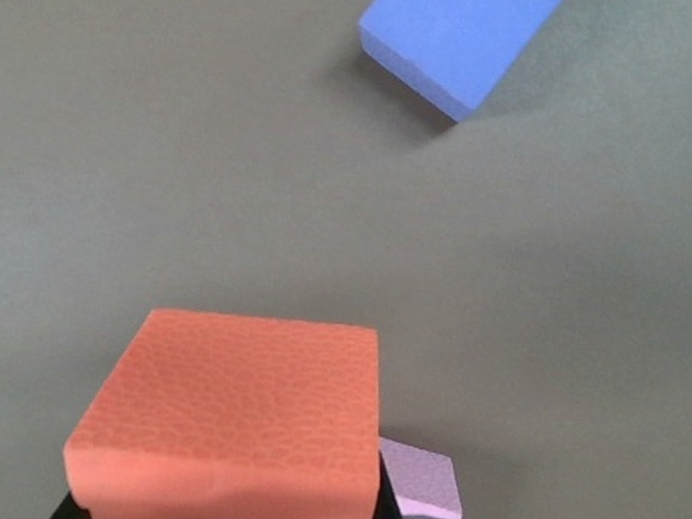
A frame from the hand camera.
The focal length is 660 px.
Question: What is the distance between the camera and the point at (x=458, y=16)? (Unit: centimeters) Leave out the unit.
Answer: 26

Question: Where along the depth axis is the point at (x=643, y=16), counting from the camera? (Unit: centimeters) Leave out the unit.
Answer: 31

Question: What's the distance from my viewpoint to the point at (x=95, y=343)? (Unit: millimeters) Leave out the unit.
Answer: 346

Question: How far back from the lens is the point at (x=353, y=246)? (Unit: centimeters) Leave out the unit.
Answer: 33

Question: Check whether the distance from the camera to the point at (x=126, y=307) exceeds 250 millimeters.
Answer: Yes

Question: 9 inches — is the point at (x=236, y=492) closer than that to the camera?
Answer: Yes

